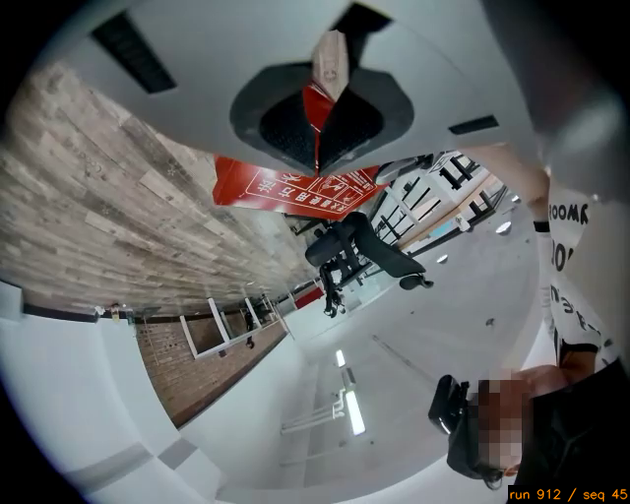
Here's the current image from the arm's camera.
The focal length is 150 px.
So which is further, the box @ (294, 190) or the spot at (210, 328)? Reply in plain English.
The spot at (210, 328), I'd say.
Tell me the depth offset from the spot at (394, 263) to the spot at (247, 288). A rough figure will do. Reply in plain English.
Approximately 1.4 metres.
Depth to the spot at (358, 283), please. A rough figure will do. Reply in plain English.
Somewhere near 5.6 metres.
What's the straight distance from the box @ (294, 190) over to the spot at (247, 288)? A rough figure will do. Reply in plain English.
Around 2.6 metres.
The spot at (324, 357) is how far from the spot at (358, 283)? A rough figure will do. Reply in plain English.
They're about 3.4 metres apart.
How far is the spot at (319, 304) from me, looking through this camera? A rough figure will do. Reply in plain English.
It's roughly 5.7 metres from the lens.
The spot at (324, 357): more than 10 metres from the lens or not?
no
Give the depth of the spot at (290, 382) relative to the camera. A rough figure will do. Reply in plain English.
The camera is 3.4 metres from the spot at (290, 382).
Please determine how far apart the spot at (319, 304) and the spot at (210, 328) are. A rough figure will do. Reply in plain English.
roughly 4.1 metres
